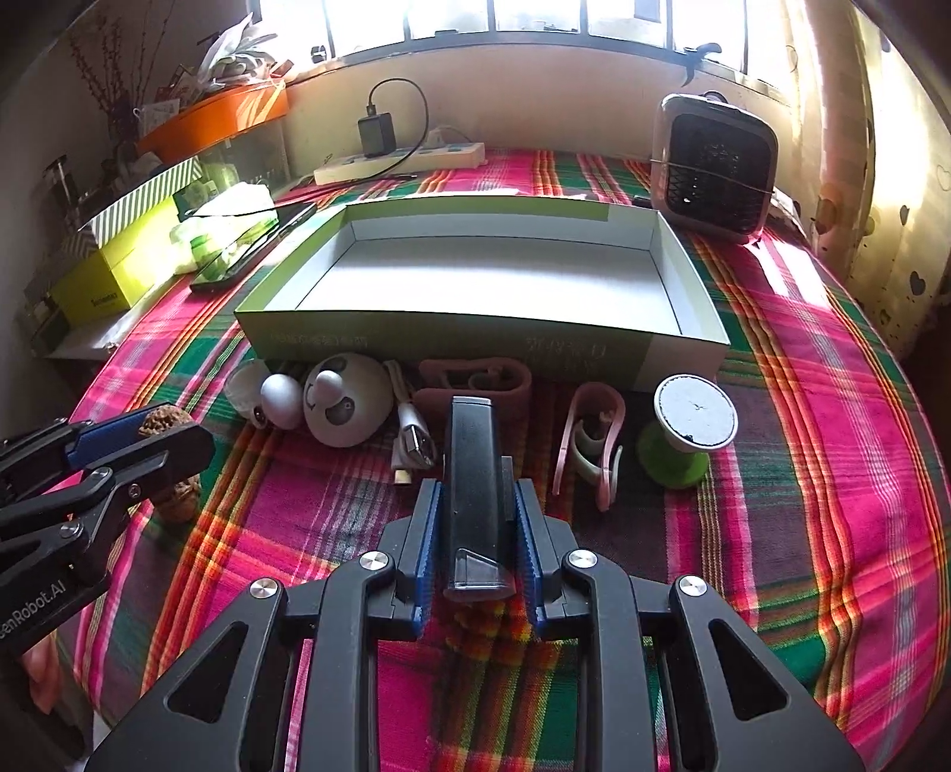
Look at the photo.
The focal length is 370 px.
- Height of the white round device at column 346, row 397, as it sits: 27 millimetres
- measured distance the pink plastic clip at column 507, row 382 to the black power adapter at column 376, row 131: 478 millimetres
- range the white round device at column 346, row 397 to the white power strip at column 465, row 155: 412 millimetres
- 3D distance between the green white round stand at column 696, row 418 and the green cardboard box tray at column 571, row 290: 124 millimetres
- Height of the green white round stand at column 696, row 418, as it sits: 31 millimetres
